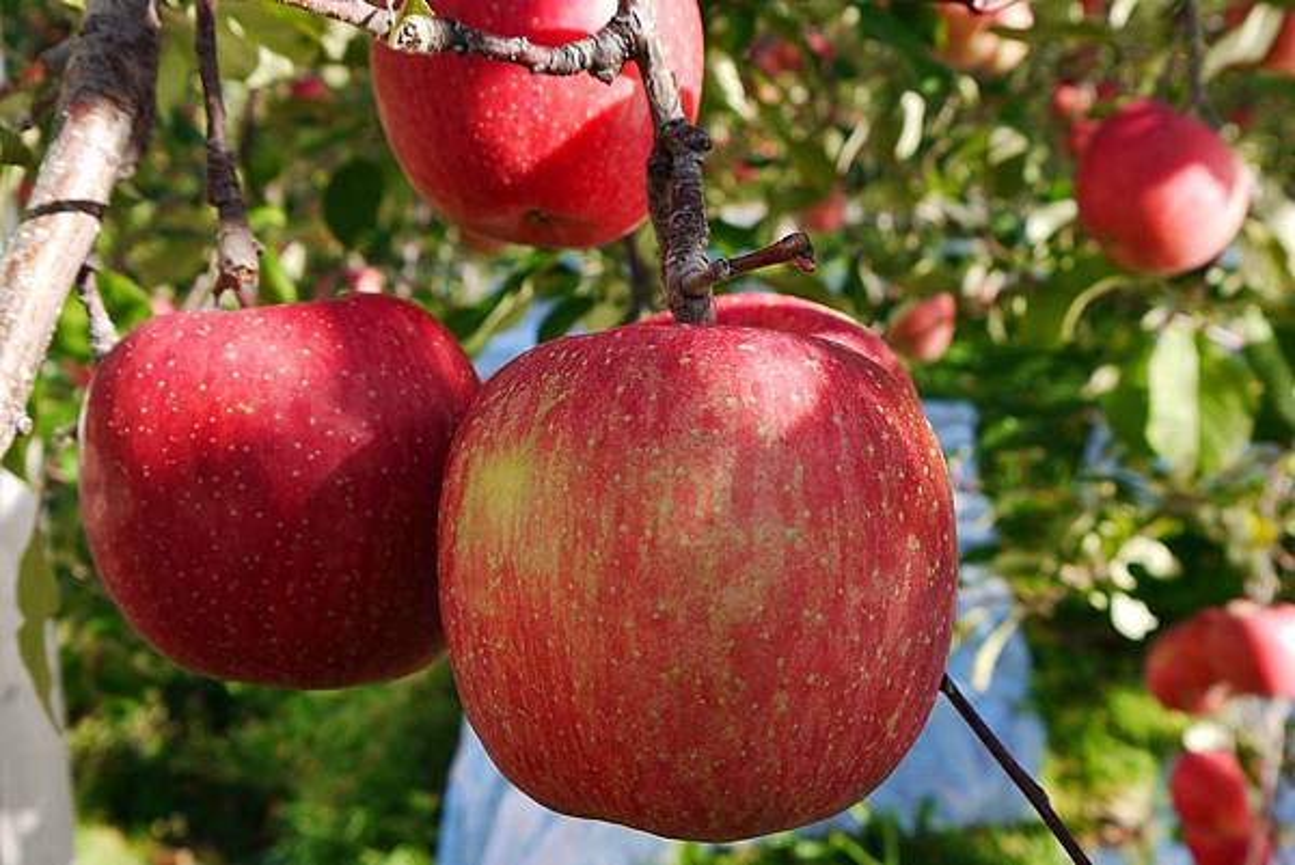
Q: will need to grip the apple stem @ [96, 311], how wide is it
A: I'd put it at 5 mm.
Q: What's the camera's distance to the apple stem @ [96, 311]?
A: The apple stem @ [96, 311] sits about 482 mm away.
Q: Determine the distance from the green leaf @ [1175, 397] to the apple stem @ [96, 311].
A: About 485 mm.
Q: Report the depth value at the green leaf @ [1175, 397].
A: Approximately 820 mm.
